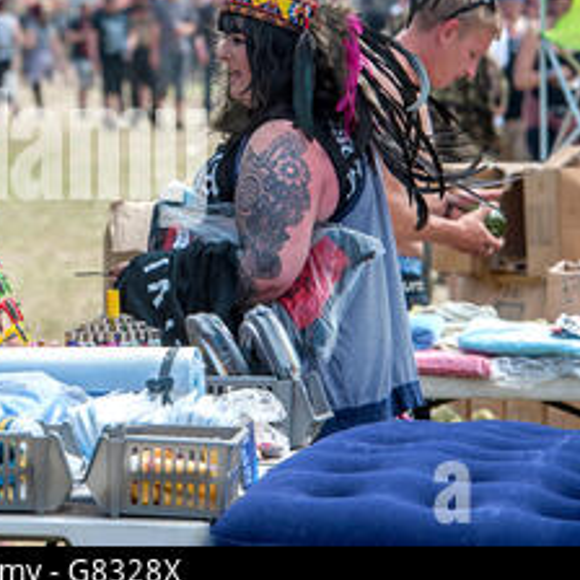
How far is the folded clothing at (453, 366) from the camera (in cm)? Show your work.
Endpoints: (415, 360), (492, 367)
True span ≈ 20.8 cm
Span in pixels = √((492 - 415)² + (367 - 360)²) = 77 px
Focal length ≈ 3290 px
Distance from the camera = focal length · true span / span in pixels = 3290 · 20.8 / 77 = 888.7 cm
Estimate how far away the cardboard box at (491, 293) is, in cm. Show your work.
Endpoints: (449, 296), (546, 296)
True span ≈ 39.1 cm
Span in pixels = 546 - 449 = 97 px
Distance from the camera = focal length · true span / span in pixels = 3290 · 39.1 / 97 = 1326.2 cm
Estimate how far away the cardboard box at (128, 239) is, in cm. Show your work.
Endpoints: (121, 200), (111, 278)
True span ≈ 24.5 cm
Span in pixels = √((121 - 111)² + (278 - 200)²) = 79 px
Distance from the camera = focal length · true span / span in pixels = 3290 · 24.5 / 79 = 1020.3 cm
